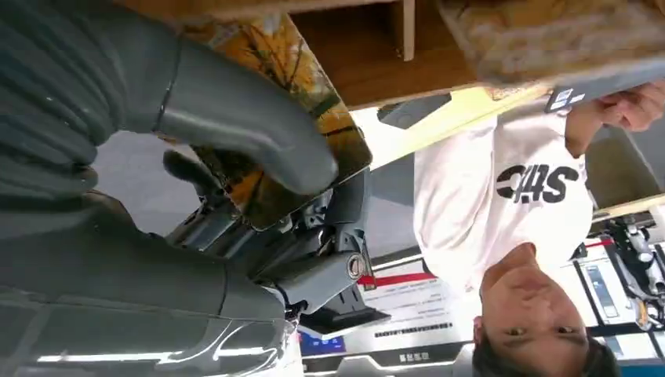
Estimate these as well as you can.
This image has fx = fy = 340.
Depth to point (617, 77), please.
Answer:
Somewhere near 16.5 inches.
